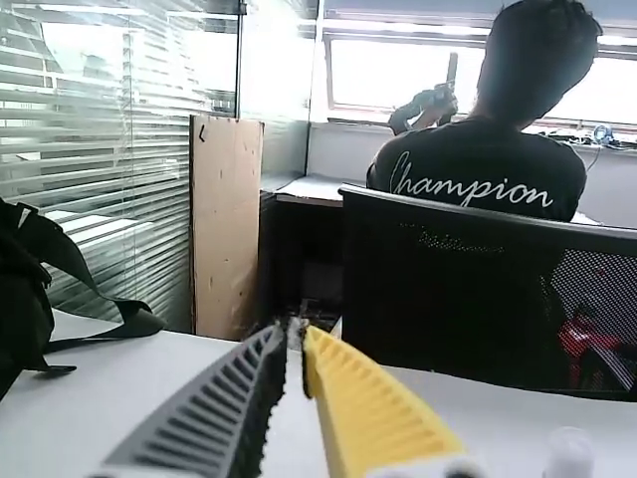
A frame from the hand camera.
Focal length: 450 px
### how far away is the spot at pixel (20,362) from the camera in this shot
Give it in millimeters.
About 369 millimeters from the camera.

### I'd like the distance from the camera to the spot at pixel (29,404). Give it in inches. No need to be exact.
The camera is 13 inches from the spot at pixel (29,404).

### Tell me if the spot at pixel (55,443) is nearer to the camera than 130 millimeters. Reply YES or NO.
NO

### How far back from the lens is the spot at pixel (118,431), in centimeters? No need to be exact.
The depth is 32 centimeters.

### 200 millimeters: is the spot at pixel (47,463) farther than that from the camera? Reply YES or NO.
YES

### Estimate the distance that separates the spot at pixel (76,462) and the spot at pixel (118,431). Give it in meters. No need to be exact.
Close to 0.03 meters.

